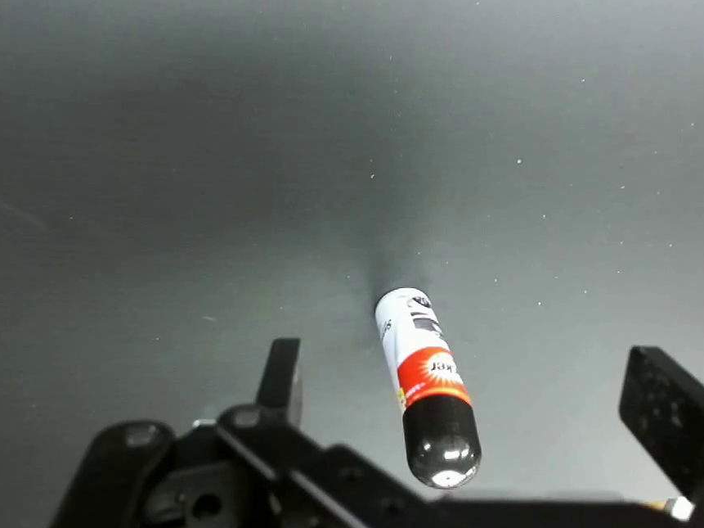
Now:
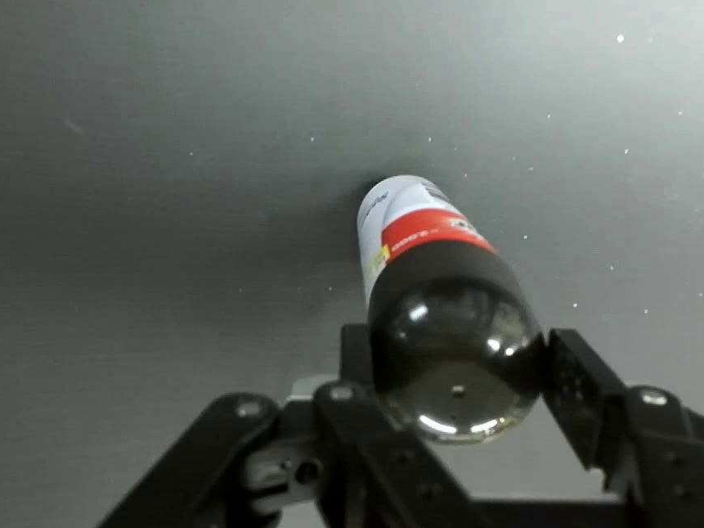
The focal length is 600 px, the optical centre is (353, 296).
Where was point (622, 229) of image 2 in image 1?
[555, 255]
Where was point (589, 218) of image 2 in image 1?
[532, 257]
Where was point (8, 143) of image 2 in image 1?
[176, 338]
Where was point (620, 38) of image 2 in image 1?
[518, 160]
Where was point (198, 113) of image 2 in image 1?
[277, 287]
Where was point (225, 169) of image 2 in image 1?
[303, 308]
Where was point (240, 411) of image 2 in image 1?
on the gripper
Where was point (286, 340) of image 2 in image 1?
[369, 378]
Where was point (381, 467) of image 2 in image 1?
on the gripper
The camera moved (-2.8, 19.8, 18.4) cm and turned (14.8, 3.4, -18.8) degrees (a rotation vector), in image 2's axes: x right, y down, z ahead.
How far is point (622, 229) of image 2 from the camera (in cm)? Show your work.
Match in image 1: (555, 255)
Lens distortion: small
Without the rotation = (555, 255) rotated by (-14.8, -3.4, 18.8) degrees = (499, 471)
Parallax in y = 471 - 229 = 242 px
Pixels from centre = 471 - 296 = 175 px
Depth = (focal length * move down - pixels from centre * move ahead) / parallax = (600 * 19.8 - 175 * 18.4) / 242 = (11880 - 3220) / 242 = 8660 / 242 = 35.8 cm
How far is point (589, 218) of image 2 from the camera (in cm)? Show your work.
Match in image 1: (532, 257)
Lens distortion: small
Without the rotation = (532, 257) rotated by (-14.8, -3.4, 18.8) degrees = (476, 466)
Parallax in y = 466 - 218 = 248 px
Pixels from centre = 466 - 296 = 170 px
Depth = (focal length * move down - pixels from centre * move ahead) / parallax = (600 * 19.8 - 170 * 18.4) / 248 = (11880 - 3128) / 248 = 8752 / 248 = 35.3 cm
